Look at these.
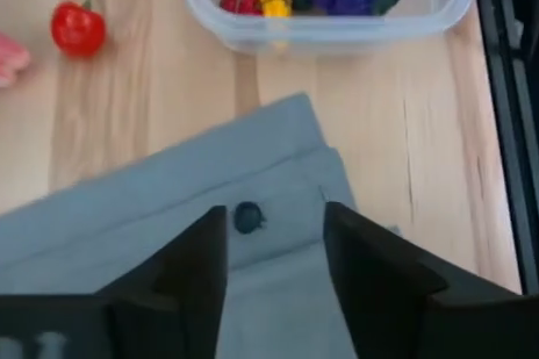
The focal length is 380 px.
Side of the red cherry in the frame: left.
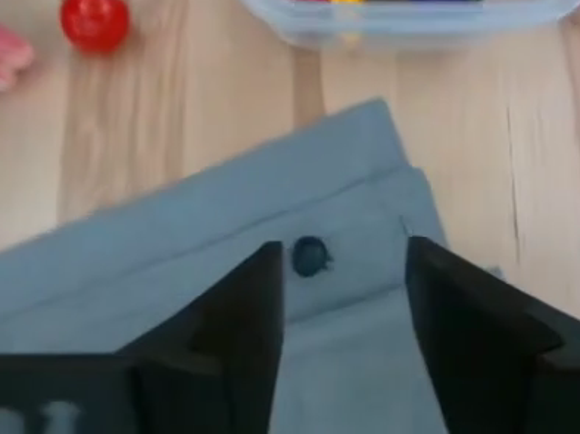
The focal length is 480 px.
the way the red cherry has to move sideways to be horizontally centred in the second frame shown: right.
